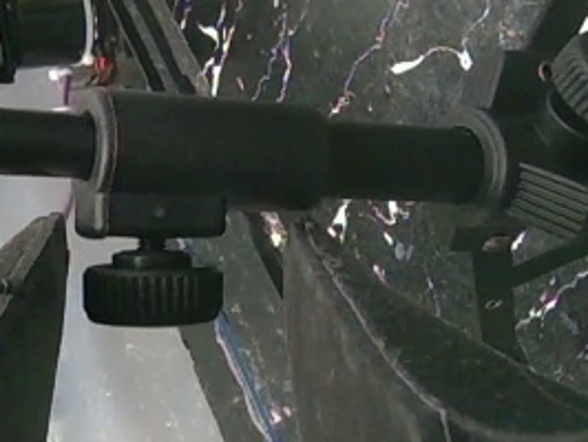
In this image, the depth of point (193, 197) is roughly 137mm.
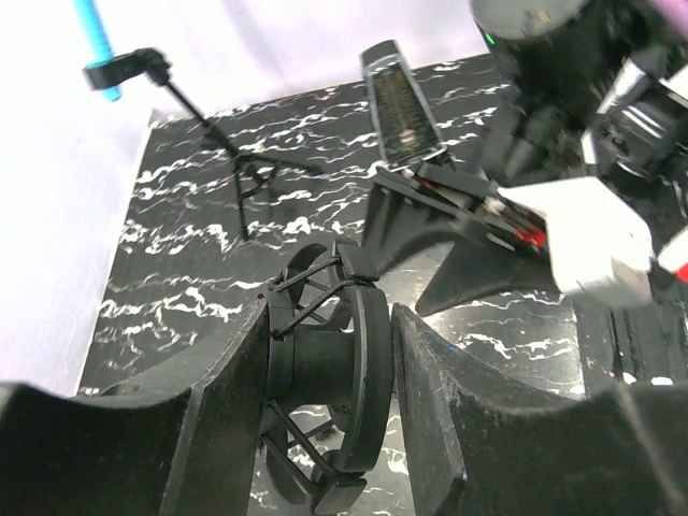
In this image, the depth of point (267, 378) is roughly 129mm.
